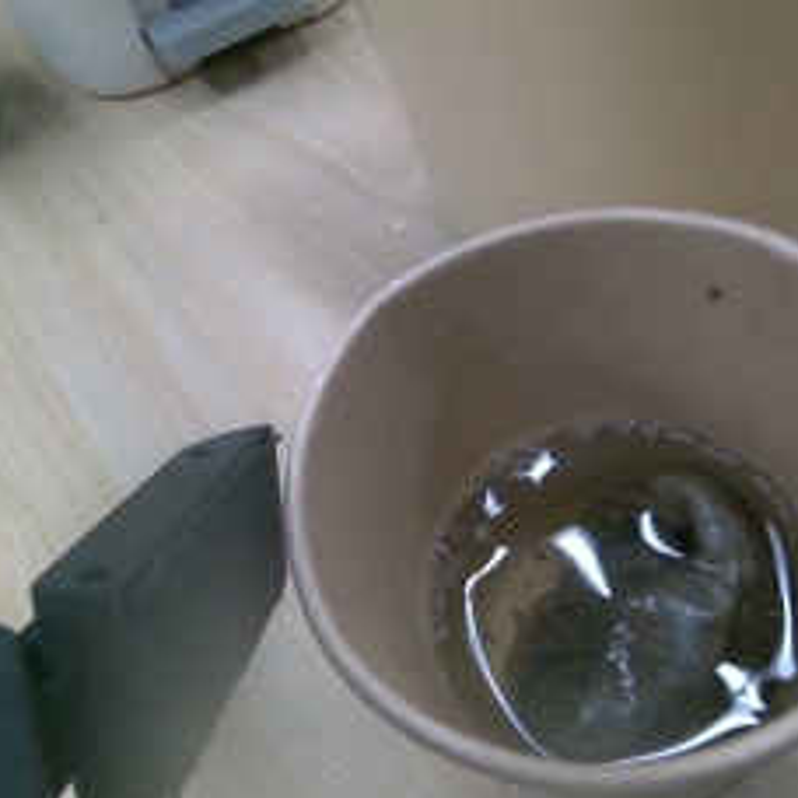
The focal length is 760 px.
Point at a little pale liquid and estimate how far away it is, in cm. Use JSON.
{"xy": [610, 586], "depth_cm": 10.0}
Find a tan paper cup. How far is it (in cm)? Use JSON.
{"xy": [659, 316], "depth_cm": 11.6}
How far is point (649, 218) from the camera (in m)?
0.105
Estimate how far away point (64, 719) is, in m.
0.065
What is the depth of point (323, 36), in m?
0.344
